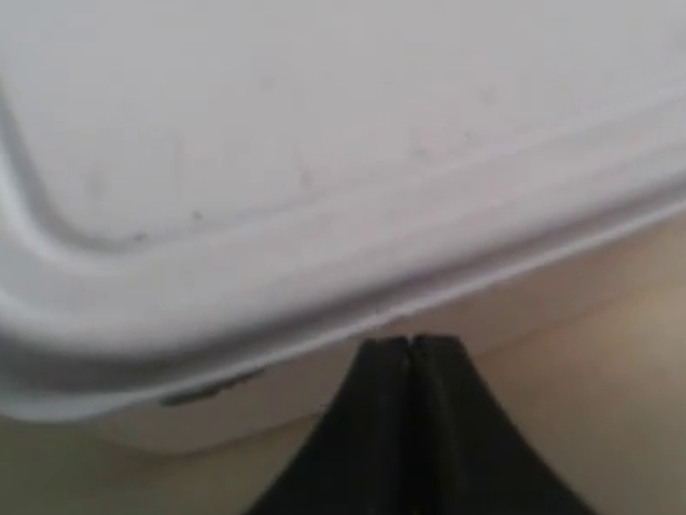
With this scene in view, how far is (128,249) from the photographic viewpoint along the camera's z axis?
0.099 m

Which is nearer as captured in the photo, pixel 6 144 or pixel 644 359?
pixel 6 144

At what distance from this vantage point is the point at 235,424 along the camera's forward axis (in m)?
0.149

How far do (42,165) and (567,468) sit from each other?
0.103 m

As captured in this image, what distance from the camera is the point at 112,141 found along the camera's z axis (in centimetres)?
10.5

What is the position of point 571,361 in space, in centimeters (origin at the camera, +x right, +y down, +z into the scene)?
(4.3, 2.0, 16.3)

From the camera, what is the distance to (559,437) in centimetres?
15.7

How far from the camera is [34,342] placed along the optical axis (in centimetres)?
9.5

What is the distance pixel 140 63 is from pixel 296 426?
72 mm

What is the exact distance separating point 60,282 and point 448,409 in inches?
1.75

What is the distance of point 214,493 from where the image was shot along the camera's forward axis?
15.1 centimetres

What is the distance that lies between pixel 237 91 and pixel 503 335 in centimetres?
7.8

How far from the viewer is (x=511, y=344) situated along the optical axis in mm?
164

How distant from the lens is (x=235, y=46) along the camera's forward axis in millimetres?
113

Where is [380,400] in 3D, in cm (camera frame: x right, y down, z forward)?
(0.4, 1.6, 9.8)
